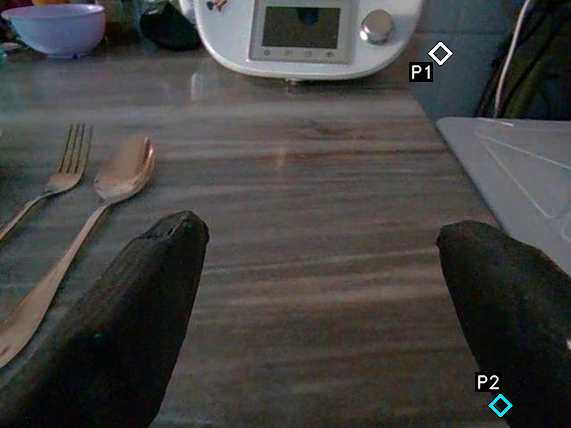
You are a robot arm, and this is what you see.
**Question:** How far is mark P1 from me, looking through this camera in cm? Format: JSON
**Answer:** {"result_cm": 66.0}

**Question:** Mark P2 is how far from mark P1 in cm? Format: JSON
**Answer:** {"result_cm": 71.4}

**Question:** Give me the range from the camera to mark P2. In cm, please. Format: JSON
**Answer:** {"result_cm": 7.3}

